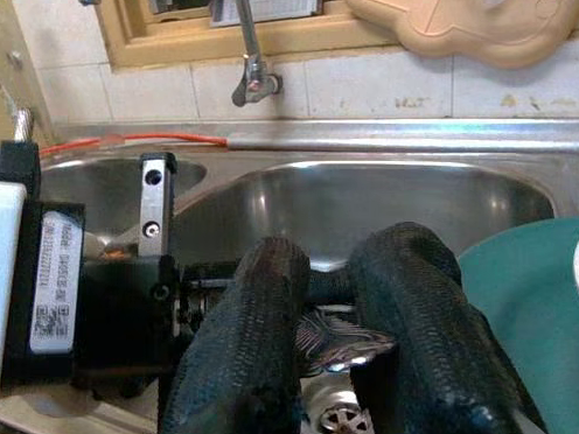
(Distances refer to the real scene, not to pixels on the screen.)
How far is the spot at pixel (403, 320) located from the spot at pixel (436, 63)?
=> 21.1 inches
Next: the spot at pixel (6, 103) or the spot at pixel (376, 113), which is closer to the camera?
=> the spot at pixel (376, 113)
Camera distance of the spot at pixel (230, 243)?
=> 22.0 inches
6 inches — is the spot at pixel (403, 320) closer than that to the camera? (Y/N)
=> Y
How far away does the spot at pixel (436, 63) sit from the point where this was shot?
=> 21.4 inches
Checking: how far is the spot at pixel (330, 134) from my camera right now?
=> 24.1 inches
